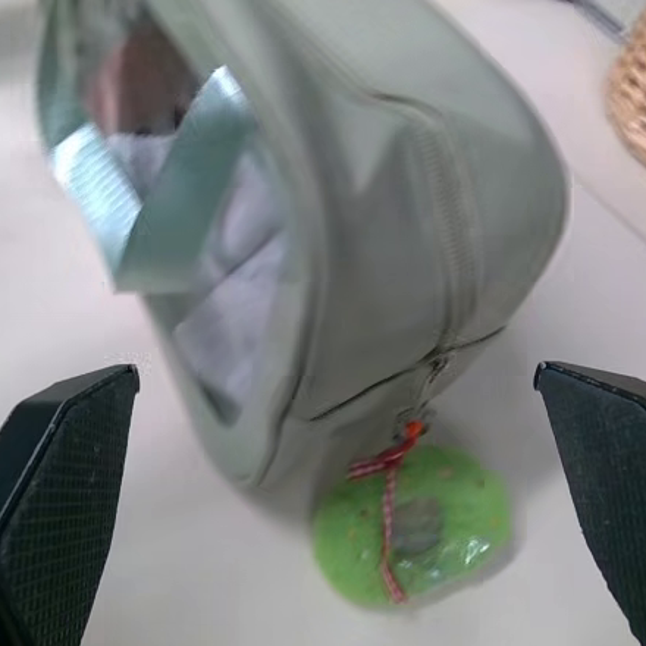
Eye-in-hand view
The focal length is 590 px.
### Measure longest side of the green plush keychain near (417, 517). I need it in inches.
3.1

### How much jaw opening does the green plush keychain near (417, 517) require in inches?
2.2

